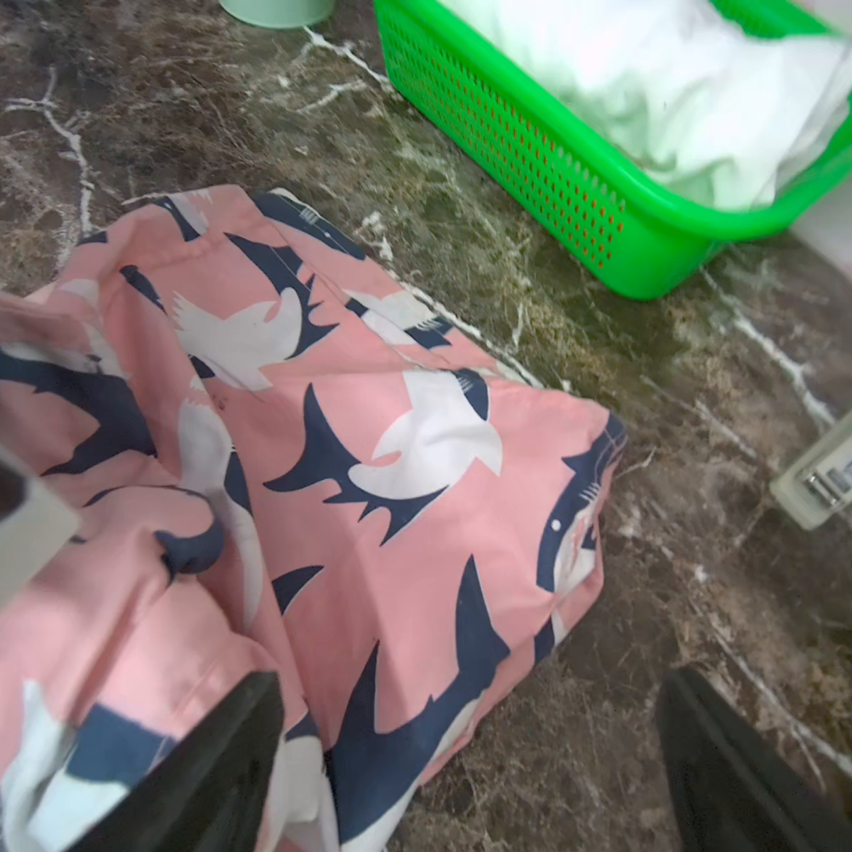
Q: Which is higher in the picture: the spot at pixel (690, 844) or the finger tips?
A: the finger tips
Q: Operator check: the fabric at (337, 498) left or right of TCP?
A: left
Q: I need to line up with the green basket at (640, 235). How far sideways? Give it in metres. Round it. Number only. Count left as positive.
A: -0.10
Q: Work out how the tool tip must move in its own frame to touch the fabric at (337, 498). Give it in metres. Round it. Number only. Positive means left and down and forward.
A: 0.07, 0.05, 0.14
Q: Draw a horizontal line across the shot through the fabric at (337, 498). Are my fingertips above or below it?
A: below
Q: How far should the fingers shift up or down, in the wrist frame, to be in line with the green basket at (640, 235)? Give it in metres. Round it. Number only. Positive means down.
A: -0.06
